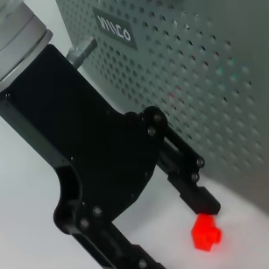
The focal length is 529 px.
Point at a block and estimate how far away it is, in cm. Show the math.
Pixel: (204, 233)
Opposite edges: (206, 215), (206, 251)
Apparent span = 251 - 215 = 36 px
Real span ≈ 2.1 cm
Distance from the camera = focal length × real span / apparent span = 529 × 2.1 / 36 = 30.9 cm
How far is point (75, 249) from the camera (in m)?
0.355
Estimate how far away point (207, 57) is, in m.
0.283
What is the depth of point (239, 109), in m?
0.285
